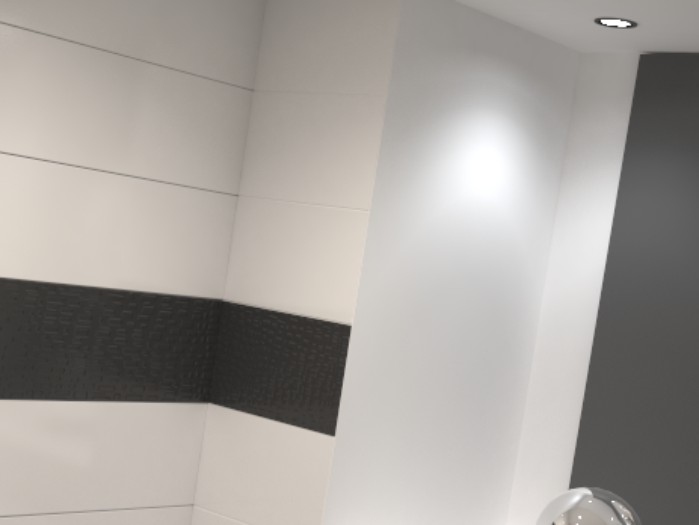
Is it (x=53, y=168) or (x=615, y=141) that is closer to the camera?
(x=53, y=168)

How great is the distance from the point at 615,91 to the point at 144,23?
4.52 ft

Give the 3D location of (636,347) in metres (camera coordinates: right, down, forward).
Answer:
(0.78, 0.23, 3.69)

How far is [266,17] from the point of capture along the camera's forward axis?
355 cm

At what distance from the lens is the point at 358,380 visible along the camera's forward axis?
10.9 ft

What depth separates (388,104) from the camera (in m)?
3.28

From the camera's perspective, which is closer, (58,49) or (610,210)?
(58,49)

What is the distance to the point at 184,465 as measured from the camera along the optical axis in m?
3.52

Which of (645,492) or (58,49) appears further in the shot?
(645,492)

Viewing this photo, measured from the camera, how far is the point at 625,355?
371 centimetres

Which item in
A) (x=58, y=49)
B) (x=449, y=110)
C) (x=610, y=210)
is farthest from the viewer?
(x=610, y=210)

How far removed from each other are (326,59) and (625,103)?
3.04 ft

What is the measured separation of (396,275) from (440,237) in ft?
0.64

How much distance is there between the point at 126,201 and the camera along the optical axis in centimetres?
327

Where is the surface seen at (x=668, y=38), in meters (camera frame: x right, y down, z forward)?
(0.82, -0.58, 3.53)

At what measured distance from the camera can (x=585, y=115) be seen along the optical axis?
12.8 ft

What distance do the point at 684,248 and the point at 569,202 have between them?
397mm

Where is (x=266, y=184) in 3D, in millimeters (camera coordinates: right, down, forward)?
(-217, -202, 3495)

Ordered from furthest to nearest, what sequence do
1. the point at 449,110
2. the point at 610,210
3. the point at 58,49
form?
the point at 610,210, the point at 449,110, the point at 58,49

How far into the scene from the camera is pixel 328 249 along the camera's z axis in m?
3.34

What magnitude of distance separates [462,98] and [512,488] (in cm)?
118

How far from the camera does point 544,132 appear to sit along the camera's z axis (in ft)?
12.5

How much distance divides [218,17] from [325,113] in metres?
0.37
